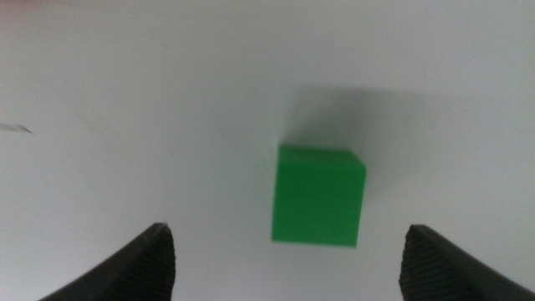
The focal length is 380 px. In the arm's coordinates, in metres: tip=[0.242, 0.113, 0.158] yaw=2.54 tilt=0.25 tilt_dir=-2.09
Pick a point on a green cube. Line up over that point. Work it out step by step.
Green cube: pixel (318, 196)
Going straight down, the gripper lands at: (282, 198)
Error right in the image ≈ 0.020 m
Error up in the image ≈ 0.001 m
Image right, in the arm's axes = (cos(yaw), sin(yaw)) = (cos(2.54), sin(2.54)) = (-0.824, 0.566)
Image up, in the arm's axes = (-sin(yaw), cos(yaw)) = (-0.566, -0.824)
Move = error right × image right + error up × image up = 0.020 × (-0.824, 0.566) + 0.001 × (-0.566, -0.824) = (-0.017, 0.010) m
Target = tip + move = (0.242, 0.113) + (-0.017, 0.010) = (0.225, 0.123) m
Length of the move = √((-0.017)² + 0.010²) = 0.01972 m
Lined up before moving (within 0.02 m)? 0.01972 < 0.02, so yes
